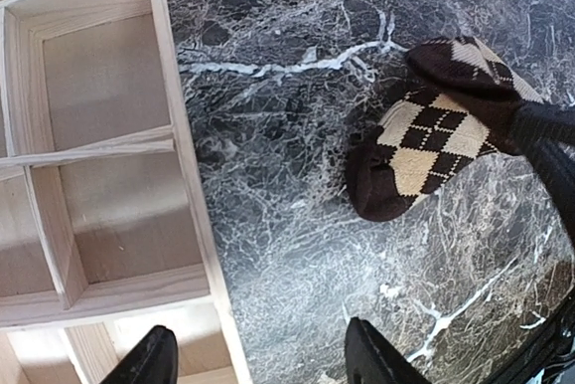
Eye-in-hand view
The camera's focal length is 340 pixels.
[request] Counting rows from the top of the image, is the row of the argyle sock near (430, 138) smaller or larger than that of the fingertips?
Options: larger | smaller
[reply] smaller
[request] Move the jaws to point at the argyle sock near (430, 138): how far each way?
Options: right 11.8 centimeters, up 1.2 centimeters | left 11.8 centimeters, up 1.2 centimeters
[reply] right 11.8 centimeters, up 1.2 centimeters
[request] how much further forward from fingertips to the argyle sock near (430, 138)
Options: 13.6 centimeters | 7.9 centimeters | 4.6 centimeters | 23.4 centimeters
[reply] 13.6 centimeters
